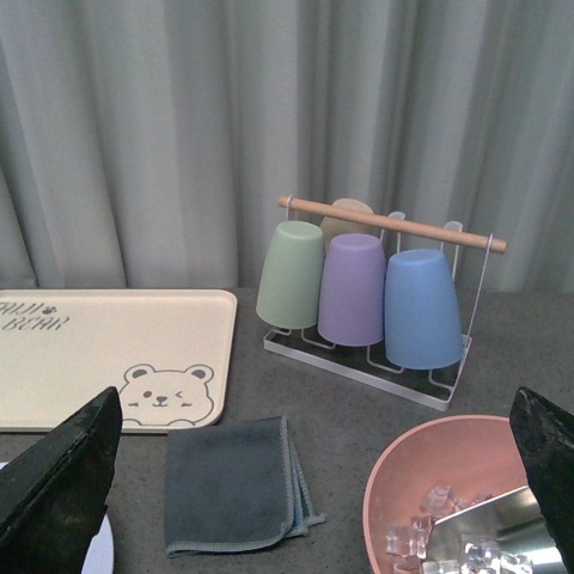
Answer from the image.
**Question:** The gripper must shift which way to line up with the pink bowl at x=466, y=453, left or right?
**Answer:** Right.

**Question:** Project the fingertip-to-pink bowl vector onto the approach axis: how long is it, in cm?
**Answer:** Roughly 18.8 centimeters.

